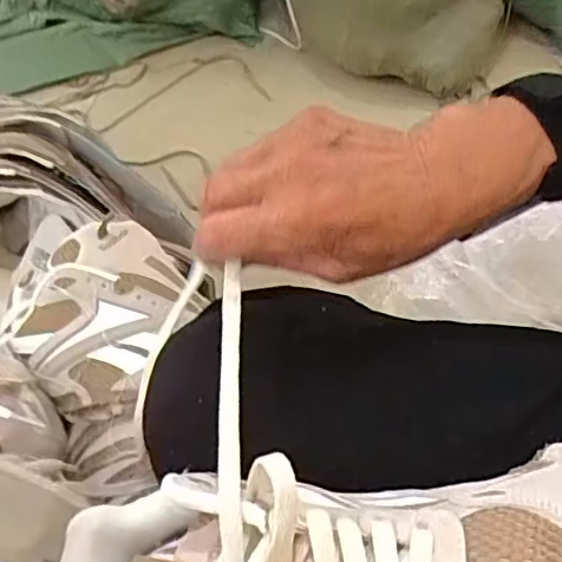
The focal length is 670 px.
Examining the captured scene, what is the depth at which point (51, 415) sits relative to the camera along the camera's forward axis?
1.626 feet

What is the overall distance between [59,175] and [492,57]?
2.569 ft

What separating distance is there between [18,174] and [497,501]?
509 mm

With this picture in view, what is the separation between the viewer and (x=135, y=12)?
4.217ft

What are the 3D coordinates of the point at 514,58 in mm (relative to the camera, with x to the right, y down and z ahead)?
(411, -390, 1110)

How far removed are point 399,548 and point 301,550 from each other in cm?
3.8

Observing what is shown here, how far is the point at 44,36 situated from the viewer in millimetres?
1360

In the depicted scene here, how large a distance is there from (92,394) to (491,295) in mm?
502

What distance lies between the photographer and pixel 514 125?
0.29 metres

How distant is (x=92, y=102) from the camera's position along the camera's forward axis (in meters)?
1.28

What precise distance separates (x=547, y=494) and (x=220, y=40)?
1.21 metres

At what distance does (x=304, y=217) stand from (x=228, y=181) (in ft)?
0.16

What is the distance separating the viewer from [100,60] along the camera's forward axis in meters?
1.37

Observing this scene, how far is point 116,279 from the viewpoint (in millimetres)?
508

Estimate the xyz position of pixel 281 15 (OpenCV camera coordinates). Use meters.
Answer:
(0.010, -0.513, 1.299)

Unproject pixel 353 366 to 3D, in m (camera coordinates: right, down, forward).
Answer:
(0.040, 0.045, 0.348)

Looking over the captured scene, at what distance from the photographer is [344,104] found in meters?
1.19

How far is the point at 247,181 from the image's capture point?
299mm
